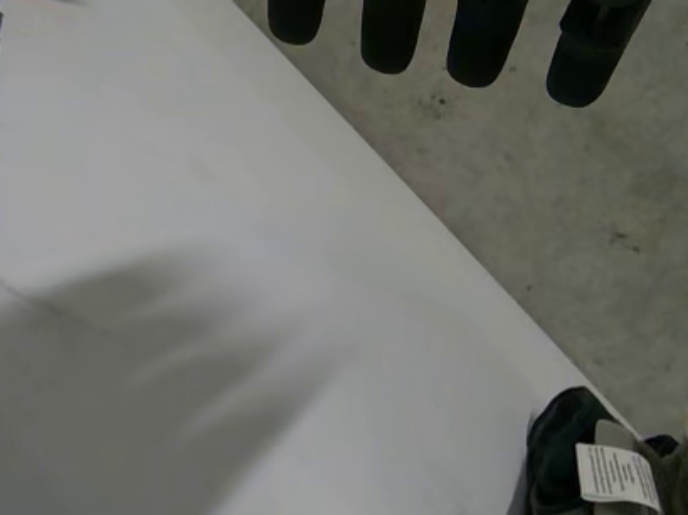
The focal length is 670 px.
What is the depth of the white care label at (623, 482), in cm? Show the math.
Real size ≈ 3.8 cm
Opposite edges: (576, 458), (660, 501)
Apparent size = √((660 - 576)² + (501 - 458)²) = 94 px
Depth = focal length · real size / apparent size = 670 · 3.8 / 94 = 27.1 cm
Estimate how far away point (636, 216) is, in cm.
58.1
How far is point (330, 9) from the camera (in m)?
0.641
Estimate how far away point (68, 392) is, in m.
0.194
